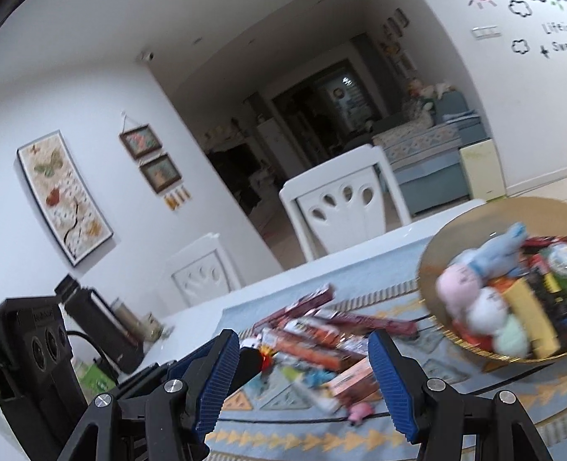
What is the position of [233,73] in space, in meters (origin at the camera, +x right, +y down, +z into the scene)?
(-0.795, -2.427, 3.388)

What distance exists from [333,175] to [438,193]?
1.499 m

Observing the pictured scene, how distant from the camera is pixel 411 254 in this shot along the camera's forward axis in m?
0.430

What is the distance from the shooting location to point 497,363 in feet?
0.577

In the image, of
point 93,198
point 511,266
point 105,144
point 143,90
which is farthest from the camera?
point 143,90

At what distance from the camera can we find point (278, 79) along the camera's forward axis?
4931mm

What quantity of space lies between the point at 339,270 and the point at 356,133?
5203mm

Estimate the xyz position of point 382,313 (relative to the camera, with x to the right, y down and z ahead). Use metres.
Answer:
(0.150, 0.123, 0.356)

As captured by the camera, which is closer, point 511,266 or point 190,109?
point 511,266

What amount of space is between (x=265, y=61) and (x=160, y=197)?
349.1 centimetres

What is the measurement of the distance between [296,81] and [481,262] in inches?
223.35

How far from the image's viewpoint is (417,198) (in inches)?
75.11

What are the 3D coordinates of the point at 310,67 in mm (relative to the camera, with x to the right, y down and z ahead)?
(488, -3466, 4653)

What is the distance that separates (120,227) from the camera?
1058mm

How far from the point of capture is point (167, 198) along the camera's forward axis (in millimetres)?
1368

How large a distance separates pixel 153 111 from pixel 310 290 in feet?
5.363

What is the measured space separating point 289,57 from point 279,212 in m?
2.896

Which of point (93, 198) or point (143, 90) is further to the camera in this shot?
point (143, 90)

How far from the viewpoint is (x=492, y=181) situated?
4.733ft

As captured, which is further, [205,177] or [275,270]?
[275,270]

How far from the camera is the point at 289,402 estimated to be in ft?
0.985

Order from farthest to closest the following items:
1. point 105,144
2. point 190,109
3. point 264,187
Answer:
point 264,187
point 190,109
point 105,144

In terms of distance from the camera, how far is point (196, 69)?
8.171ft
